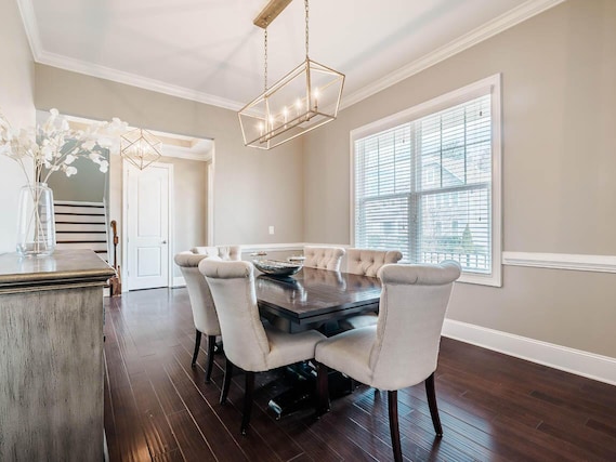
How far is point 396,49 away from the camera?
3073mm

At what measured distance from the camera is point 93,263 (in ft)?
4.17

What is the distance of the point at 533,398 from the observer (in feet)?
6.42

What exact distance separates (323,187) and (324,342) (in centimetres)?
319

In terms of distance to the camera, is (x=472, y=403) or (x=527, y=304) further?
(x=527, y=304)

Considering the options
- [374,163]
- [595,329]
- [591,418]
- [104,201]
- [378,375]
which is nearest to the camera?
[378,375]

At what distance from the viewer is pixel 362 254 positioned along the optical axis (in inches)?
108

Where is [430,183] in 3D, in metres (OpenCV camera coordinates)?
(1.35, -0.53, 3.30)

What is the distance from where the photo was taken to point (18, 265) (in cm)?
121

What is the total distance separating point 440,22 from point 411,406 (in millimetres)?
3114

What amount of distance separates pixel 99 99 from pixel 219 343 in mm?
3042

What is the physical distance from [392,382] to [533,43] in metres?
2.92

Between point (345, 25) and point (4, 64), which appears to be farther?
point (345, 25)

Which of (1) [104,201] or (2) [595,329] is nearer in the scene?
(2) [595,329]

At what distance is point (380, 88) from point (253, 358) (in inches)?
137

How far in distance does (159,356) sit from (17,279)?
2025mm

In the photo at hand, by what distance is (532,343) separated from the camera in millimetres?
2496

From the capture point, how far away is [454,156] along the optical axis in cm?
308

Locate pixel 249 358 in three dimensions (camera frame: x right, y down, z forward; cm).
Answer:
(-32, 70, 165)

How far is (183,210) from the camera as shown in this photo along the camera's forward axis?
604 cm

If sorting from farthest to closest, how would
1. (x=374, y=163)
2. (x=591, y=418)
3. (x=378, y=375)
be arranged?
(x=374, y=163)
(x=591, y=418)
(x=378, y=375)

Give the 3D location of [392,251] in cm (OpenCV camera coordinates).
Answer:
(73, 18, 258)

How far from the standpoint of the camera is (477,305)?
9.42ft
